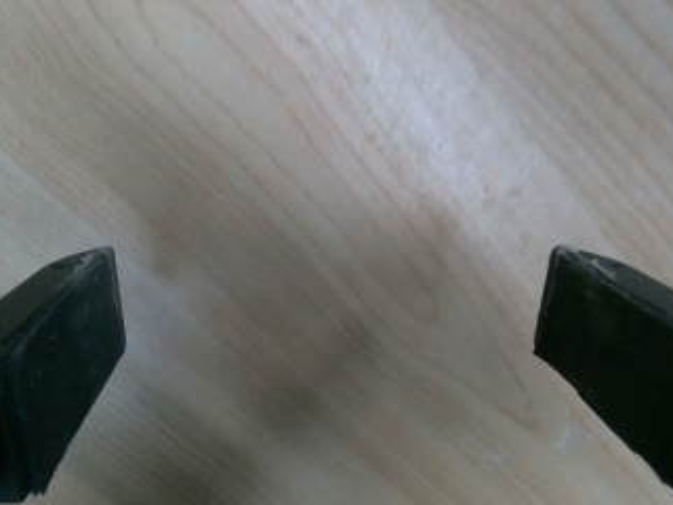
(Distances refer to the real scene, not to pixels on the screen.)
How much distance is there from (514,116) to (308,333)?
0.07 meters

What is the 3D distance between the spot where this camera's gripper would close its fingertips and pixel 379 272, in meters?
0.01

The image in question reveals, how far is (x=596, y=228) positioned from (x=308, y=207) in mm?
74

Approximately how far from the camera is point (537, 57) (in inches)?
4.26

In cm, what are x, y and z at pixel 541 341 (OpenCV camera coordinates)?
(4.1, 1.8, 9.5)

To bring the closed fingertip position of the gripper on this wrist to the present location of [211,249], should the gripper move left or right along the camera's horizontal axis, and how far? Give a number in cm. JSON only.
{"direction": "left", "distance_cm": 3.1}

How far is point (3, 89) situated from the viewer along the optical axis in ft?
0.31

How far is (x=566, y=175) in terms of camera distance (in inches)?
4.58

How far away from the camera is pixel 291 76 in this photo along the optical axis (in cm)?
10.1

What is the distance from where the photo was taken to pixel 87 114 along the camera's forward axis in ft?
0.32

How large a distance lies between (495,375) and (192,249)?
8.7cm

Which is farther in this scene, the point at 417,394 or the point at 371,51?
the point at 417,394

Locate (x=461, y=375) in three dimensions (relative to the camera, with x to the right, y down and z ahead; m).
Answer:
(0.034, 0.033, 0.126)

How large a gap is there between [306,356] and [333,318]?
0.01m

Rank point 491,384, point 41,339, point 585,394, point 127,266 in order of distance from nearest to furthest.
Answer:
point 41,339 < point 585,394 < point 127,266 < point 491,384

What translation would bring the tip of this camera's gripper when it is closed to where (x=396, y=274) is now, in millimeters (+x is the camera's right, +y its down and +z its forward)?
(14, -3, 4)

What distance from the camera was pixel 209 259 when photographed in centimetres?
10.9

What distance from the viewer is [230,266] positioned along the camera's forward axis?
0.361 ft

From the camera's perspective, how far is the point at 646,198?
12.1 centimetres

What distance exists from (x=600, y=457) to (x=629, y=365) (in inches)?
3.33

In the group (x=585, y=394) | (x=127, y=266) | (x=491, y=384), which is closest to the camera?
(x=585, y=394)

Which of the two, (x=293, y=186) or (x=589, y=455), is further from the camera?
(x=589, y=455)

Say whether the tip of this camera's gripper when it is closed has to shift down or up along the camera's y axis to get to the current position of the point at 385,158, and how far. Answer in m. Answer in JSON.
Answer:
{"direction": "up", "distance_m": 0.031}

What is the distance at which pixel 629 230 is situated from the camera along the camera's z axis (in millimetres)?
122

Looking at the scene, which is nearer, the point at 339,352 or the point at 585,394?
the point at 585,394

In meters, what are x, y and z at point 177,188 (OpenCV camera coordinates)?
(-0.037, -0.015, 0.104)
